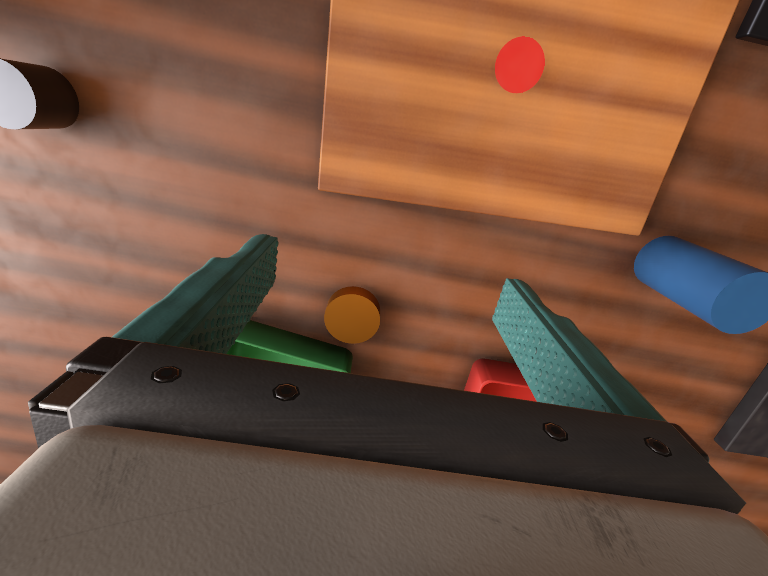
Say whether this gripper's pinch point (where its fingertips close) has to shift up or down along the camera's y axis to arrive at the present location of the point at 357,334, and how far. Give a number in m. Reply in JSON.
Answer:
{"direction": "down", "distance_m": 0.048}

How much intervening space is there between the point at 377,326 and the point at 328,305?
0.163 ft

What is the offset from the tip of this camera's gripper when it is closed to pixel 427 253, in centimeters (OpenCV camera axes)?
(3.7, -2.8, 15.8)

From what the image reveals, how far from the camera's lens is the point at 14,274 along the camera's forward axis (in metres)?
0.353

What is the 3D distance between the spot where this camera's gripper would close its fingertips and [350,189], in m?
0.151

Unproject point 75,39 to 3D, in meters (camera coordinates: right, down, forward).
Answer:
(-0.227, -0.183, 0.278)

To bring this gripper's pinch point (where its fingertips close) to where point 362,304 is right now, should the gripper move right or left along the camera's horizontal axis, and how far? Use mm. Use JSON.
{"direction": "left", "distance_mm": 23}

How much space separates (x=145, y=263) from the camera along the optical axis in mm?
348

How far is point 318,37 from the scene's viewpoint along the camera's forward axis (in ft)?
0.909

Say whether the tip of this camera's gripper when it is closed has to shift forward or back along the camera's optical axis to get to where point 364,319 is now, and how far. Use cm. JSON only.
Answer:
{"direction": "forward", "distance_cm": 16.5}

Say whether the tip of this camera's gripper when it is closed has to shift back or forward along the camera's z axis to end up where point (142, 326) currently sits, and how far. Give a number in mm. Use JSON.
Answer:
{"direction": "back", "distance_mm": 92}

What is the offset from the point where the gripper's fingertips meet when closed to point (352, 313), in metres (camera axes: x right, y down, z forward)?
(-0.032, 0.027, 0.162)

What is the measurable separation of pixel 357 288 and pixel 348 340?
5.1 cm

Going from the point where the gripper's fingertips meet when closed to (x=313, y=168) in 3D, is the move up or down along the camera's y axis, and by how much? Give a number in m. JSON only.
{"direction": "up", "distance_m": 0.096}

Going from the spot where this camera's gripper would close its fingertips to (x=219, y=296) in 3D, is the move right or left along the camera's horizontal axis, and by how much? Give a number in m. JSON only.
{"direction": "left", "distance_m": 0.054}

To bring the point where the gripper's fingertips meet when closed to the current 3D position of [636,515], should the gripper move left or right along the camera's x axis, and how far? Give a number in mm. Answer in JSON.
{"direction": "right", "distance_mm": 34}

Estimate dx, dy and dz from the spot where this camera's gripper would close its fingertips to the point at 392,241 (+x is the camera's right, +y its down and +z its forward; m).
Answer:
(0.005, -0.038, 0.153)

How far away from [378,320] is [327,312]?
4.8 centimetres

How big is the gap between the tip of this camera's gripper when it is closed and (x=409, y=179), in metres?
0.150

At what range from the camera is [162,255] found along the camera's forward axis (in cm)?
34.5
